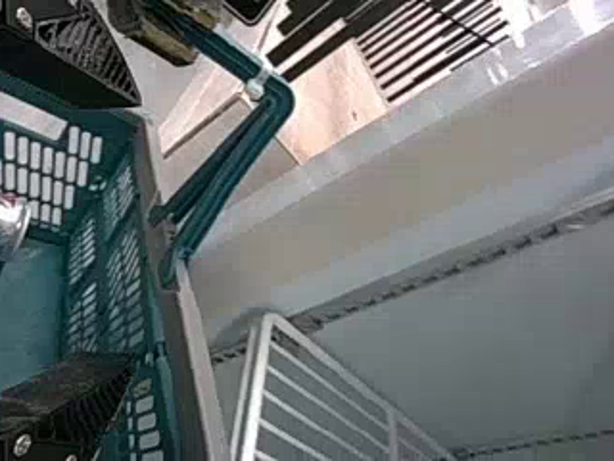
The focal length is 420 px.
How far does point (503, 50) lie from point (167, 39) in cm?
14.8

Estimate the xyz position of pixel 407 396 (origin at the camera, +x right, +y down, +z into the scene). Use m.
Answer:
(0.087, 0.145, 0.367)

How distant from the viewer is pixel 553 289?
0.264m

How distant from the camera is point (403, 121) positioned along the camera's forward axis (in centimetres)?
21.2

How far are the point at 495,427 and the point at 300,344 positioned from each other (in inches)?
9.40

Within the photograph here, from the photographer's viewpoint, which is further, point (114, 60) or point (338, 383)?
point (338, 383)

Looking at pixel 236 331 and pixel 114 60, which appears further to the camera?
pixel 236 331

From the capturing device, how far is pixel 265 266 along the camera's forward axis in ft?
0.869

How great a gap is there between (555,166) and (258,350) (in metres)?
0.189

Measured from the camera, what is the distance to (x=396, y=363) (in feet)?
1.085

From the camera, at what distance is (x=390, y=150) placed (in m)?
0.209

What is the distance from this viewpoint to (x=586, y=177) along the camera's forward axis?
20.9cm

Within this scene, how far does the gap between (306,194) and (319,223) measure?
0.065ft

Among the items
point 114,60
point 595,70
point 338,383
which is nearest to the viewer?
point 114,60

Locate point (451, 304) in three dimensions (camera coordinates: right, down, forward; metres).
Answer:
(0.095, 0.049, 0.278)

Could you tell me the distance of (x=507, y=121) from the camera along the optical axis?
19.4 centimetres

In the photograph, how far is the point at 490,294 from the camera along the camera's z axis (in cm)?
26.9

